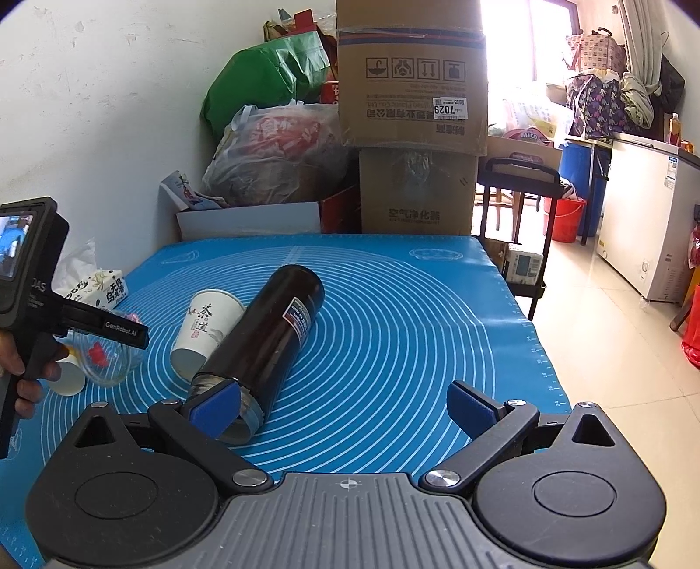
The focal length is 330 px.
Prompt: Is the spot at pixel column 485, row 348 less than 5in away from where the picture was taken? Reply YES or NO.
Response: NO

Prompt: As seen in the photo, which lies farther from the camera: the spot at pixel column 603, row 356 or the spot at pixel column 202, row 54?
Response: The spot at pixel column 603, row 356

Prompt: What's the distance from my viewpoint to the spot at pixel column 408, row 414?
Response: 9.9in

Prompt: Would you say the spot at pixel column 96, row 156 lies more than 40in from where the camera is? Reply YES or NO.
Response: NO

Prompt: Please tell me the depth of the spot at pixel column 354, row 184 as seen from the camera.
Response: 29.2in

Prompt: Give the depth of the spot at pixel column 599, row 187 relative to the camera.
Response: 65.1in

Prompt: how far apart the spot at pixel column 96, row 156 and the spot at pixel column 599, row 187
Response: 100.9in

